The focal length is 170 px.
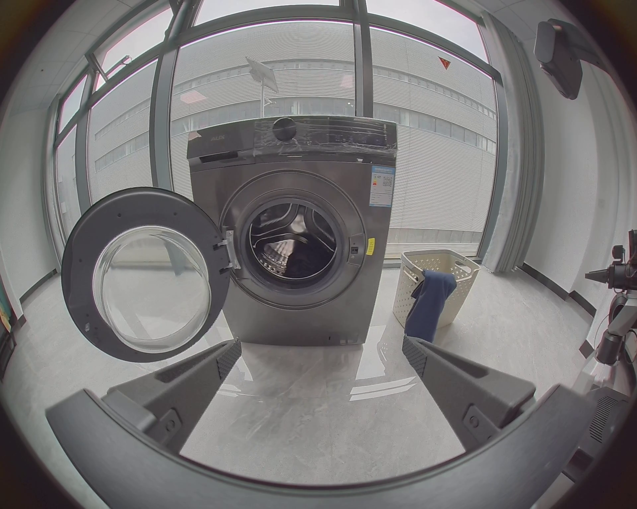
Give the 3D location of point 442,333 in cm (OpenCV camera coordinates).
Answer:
(63.6, 41.2, 71.2)

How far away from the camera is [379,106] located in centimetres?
93.6

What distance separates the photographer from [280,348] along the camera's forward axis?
683 millimetres

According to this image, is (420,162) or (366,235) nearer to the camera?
(366,235)

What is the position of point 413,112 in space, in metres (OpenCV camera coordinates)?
(0.705, -1.050, 0.945)

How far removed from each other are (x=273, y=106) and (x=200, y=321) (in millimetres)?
1267

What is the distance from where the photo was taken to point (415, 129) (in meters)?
1.003

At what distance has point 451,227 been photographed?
4.355 ft

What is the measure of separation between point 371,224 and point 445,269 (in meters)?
0.716

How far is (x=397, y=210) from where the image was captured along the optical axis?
125.4cm

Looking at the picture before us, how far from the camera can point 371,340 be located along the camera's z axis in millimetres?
731

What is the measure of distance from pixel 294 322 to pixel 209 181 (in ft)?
1.833

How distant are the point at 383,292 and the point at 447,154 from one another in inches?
48.83

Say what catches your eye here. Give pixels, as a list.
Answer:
- machine (298,231)

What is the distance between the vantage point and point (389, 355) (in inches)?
25.41

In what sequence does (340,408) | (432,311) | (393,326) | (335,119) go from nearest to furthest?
(335,119)
(340,408)
(432,311)
(393,326)

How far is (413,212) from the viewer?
4.151 ft

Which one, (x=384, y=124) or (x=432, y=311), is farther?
(x=432, y=311)
